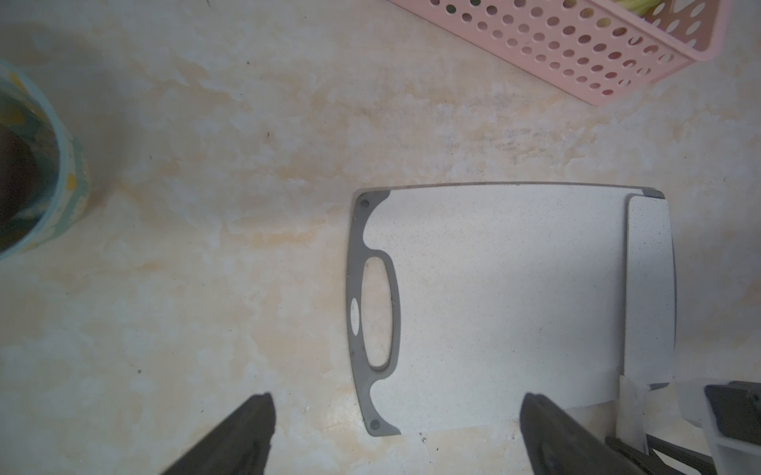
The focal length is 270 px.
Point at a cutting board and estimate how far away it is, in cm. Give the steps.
Location: (494, 287)
Endpoints: (502, 183), (518, 416)
Size in the image = √((518 - 502)² + (416 - 183)²) = 234 px
Real size ≈ 20.6 cm
Distance = focal length × real size / size in the image = 270 × 20.6 / 234 = 23.8 cm
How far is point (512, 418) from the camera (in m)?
0.249
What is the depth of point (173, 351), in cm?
20.0
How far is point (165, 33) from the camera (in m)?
0.200
